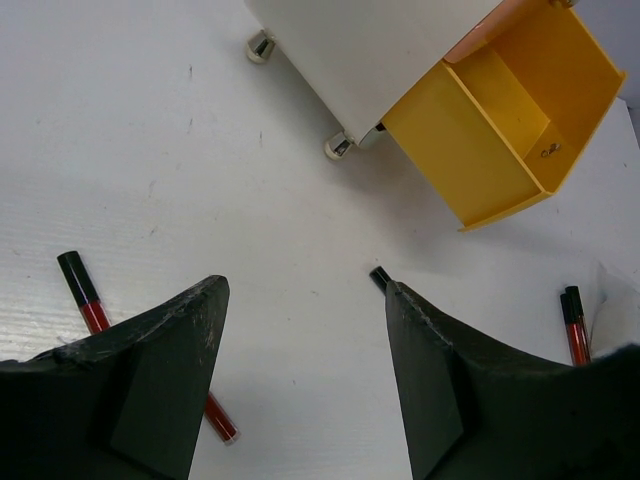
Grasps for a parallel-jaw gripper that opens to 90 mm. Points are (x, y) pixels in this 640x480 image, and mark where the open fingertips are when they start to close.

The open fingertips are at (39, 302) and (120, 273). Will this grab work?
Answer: Yes

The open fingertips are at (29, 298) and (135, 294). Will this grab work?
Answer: Yes

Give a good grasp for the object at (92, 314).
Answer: [[53, 301], [110, 279]]

